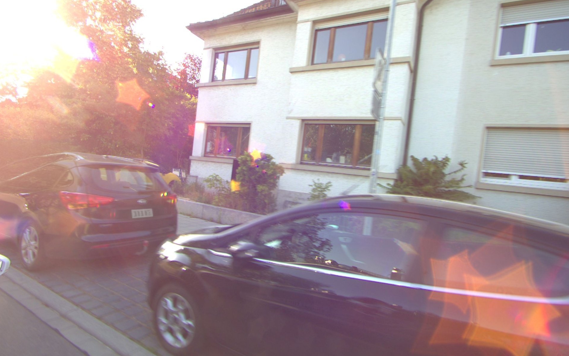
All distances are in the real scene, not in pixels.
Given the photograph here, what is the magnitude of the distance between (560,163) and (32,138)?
1836 cm

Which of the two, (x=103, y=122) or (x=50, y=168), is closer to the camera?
(x=50, y=168)

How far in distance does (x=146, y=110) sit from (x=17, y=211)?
1234cm

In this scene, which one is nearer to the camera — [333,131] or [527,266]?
[527,266]

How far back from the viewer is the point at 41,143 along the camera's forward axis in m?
13.0

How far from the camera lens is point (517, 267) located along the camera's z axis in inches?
94.5

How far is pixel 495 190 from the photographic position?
7.33 m

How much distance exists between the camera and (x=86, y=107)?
14011mm

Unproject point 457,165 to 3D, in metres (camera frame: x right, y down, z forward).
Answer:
(4.58, -0.30, 7.77)

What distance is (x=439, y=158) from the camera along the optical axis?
26.2 feet

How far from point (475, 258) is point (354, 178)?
19.4 feet

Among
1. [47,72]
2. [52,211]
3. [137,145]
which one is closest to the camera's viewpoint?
[52,211]

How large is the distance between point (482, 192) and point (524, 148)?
138 cm

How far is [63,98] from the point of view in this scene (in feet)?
54.3

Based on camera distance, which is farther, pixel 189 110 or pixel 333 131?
pixel 189 110

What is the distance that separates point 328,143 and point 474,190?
6531mm

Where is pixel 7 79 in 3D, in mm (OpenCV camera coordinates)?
(-23999, -8162, 25864)

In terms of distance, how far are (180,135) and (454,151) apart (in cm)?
1413

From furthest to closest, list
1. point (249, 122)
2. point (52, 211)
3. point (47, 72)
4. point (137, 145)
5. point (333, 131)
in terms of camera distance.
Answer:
1. point (47, 72)
2. point (137, 145)
3. point (333, 131)
4. point (249, 122)
5. point (52, 211)

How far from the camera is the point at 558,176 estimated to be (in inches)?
270

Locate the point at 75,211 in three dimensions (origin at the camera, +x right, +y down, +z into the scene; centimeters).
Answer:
(-246, 38, 347)

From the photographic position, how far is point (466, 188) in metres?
6.95

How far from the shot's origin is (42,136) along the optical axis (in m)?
13.0
